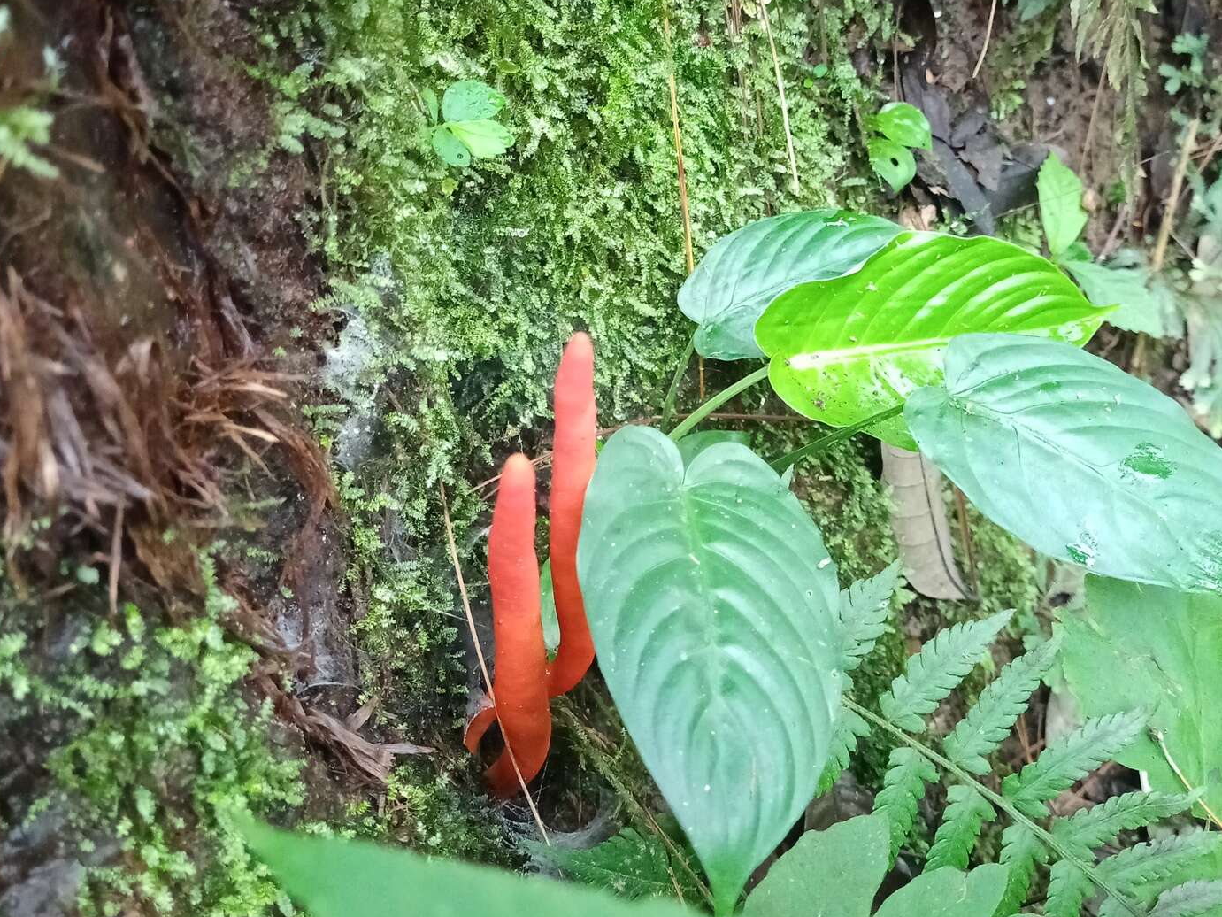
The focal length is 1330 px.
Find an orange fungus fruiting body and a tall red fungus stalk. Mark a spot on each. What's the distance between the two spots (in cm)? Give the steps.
Orange fungus fruiting body: pixel (515, 629), depth ≈ 27.4 cm
Tall red fungus stalk: pixel (523, 581), depth ≈ 27.1 cm
Offset across the image ≈ 1.0 cm
Depth offset = 27.4 - 27.1 = 0.3 cm
Straight-line distance = sqrt(offset across the image^2 + depth offset^2) = sqrt(1.0^2 + 0.3^2) = 1.0 cm
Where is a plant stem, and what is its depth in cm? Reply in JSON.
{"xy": [1037, 832], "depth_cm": 32.3}
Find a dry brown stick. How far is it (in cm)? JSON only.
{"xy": [662, 2], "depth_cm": 35.4}
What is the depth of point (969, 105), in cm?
44.9
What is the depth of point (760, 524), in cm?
27.7
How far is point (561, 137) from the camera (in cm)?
33.2
